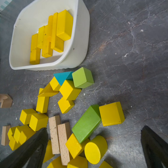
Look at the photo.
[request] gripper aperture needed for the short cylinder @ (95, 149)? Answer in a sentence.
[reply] Edge to edge, the short cylinder @ (95, 149) spans 32 mm.
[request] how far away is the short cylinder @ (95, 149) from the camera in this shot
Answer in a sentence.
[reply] The photo places the short cylinder @ (95, 149) at a depth of 150 mm.
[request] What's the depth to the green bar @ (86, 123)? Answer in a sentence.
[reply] The green bar @ (86, 123) lies at roughly 164 mm from the camera.
